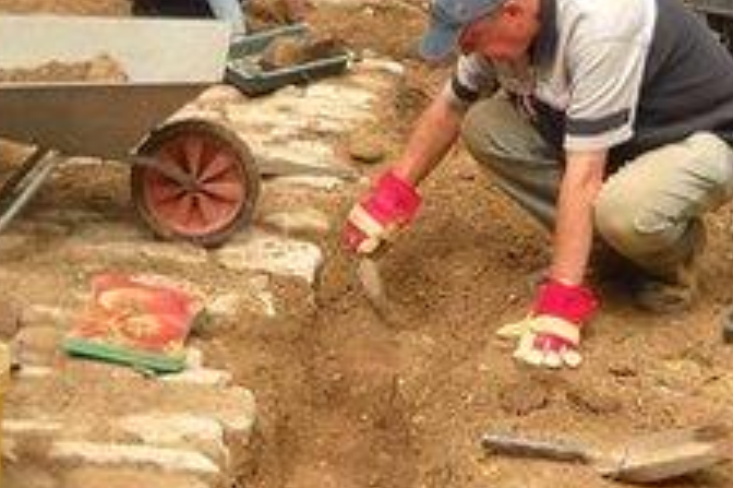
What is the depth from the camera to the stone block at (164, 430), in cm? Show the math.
Edge pixels: (115, 422), (224, 436)
True size across the line of sight: about 28.8 cm
Size in pixels = sqrt((224 - 115)^2 + (436 - 422)^2) = 110 px
Focal length: about 1640 px
Depth = focal length * true size / size in pixels = 1640 * 28.8 / 110 = 429.4 cm
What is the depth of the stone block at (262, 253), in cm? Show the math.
Edge pixels: (217, 249), (320, 269)
True size across the line of sight: about 34.5 cm
Size in pixels = sqrt((320 - 217)^2 + (269 - 249)^2) = 105 px
Depth = focal length * true size / size in pixels = 1640 * 34.5 / 105 = 538.9 cm
